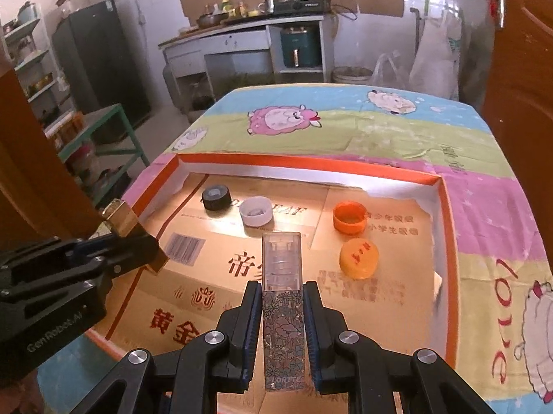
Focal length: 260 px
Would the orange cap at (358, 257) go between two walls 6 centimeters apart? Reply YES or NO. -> YES
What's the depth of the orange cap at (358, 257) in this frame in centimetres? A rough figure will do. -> approximately 18 centimeters
